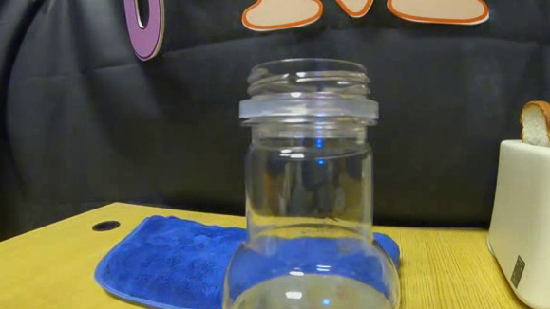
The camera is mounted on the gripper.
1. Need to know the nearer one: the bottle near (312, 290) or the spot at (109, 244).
The bottle near (312, 290)
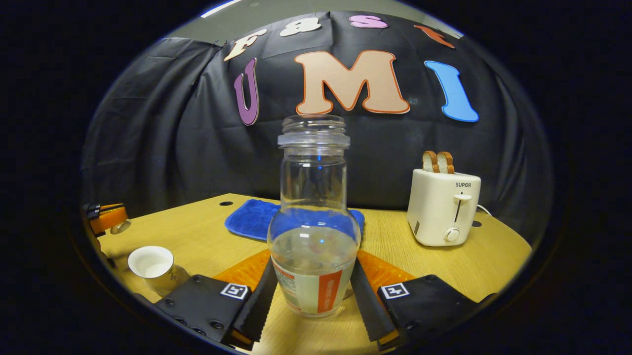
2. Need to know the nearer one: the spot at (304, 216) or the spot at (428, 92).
The spot at (304, 216)
